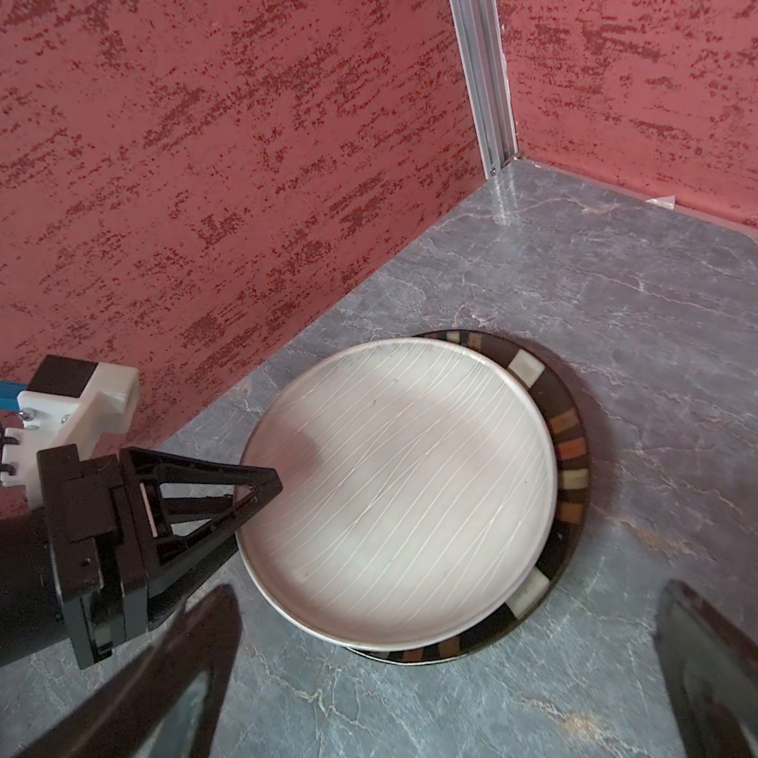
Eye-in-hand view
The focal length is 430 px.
Q: sideways offset the cream plate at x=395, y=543 vs gripper
[cm] Format: JSON Positive means right.
A: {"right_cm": -2.7}
Q: Question for the scene: gripper goes 5.9cm ahead in its facing direction — is the cream plate still beyond it? Format: JSON
A: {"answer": true}
